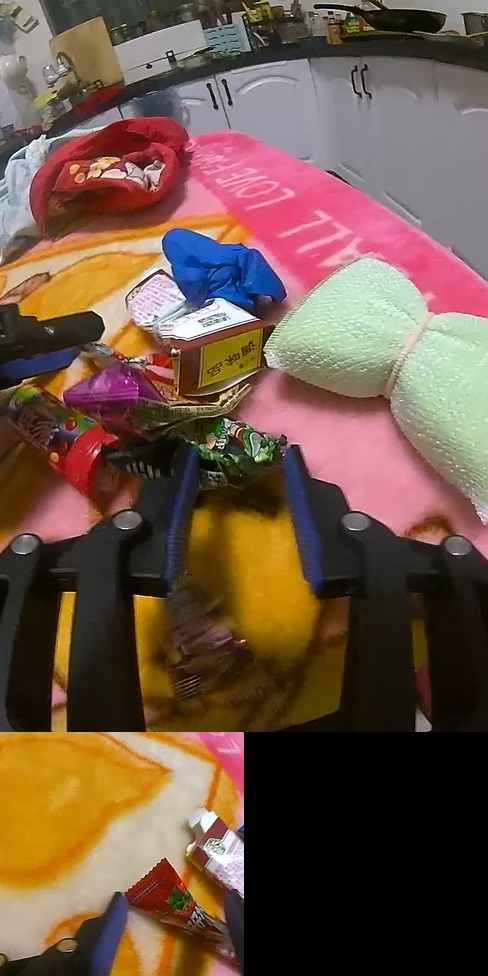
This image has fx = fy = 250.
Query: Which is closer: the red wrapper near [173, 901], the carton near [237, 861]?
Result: red wrapper
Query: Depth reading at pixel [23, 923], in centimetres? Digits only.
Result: 10.5
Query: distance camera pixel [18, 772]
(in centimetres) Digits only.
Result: 13.6
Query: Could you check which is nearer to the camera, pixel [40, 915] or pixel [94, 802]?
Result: pixel [40, 915]
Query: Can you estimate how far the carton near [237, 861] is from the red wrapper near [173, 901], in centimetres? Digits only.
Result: 5.3
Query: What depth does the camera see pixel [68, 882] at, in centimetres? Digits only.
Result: 12.1
